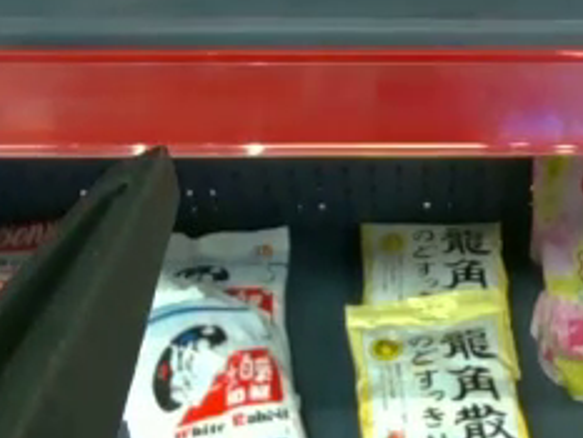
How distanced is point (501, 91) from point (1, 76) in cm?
18.2

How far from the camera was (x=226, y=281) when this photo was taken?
0.72m

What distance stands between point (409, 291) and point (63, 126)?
0.43 meters

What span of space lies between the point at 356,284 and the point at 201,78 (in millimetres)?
443

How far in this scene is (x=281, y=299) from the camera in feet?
2.34

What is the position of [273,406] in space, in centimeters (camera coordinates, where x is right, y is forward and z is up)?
(-1.0, 61.3, -13.8)

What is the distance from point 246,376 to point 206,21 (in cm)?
35.9

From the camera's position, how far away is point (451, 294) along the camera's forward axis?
2.265 ft

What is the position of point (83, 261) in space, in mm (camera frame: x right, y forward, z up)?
(-25, 108, -5)

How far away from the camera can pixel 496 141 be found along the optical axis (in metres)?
0.30

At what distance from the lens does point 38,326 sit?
0.10 meters

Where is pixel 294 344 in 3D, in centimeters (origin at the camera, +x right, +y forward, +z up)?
(0.5, 69.6, -10.5)

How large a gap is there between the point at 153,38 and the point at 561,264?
38.8 cm

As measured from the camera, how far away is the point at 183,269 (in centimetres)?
73.3

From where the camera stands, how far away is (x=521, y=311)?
0.69 metres

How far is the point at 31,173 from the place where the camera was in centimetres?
77.2

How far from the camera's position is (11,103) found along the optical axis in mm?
325

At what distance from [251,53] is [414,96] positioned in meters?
0.06
